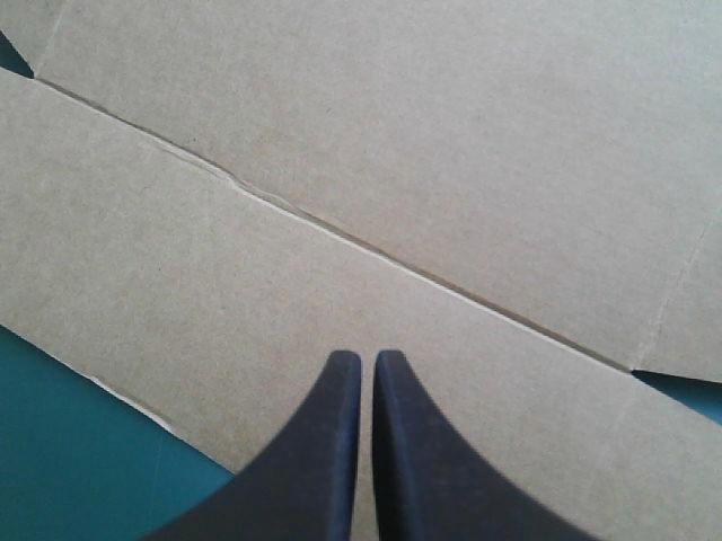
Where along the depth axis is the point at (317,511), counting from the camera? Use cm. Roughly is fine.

The point at (317,511) sits about 6 centimeters away.

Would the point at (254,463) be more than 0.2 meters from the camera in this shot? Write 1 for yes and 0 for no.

0

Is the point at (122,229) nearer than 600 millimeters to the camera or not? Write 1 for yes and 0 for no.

1

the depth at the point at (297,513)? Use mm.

That's 63 millimeters.

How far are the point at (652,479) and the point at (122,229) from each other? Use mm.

I get 216 millimeters.

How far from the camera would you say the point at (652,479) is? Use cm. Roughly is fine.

About 19 centimeters from the camera.

